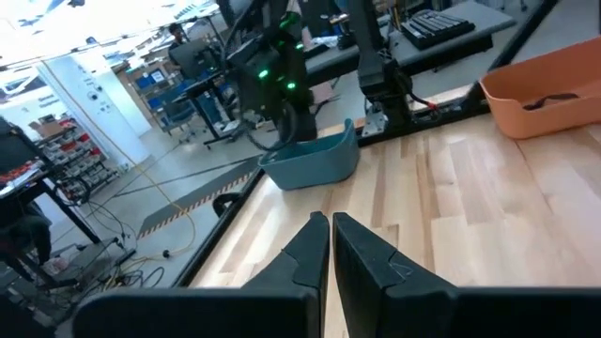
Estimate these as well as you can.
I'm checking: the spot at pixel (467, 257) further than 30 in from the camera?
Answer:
no
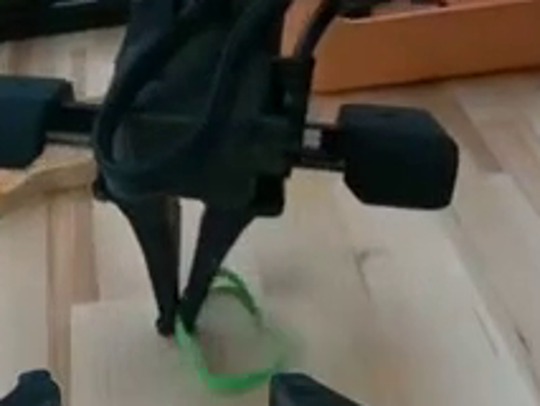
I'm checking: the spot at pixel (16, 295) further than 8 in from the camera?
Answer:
yes
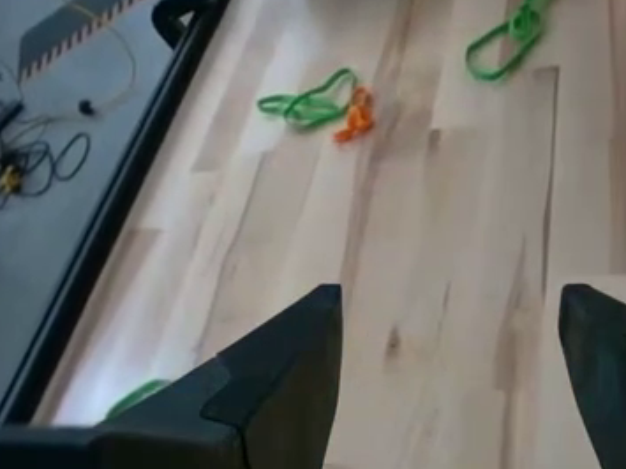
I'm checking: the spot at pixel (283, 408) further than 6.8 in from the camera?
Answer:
no
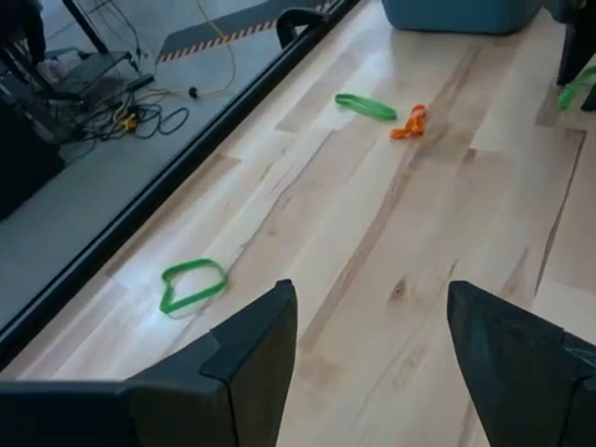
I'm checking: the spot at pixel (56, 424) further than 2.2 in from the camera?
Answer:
no
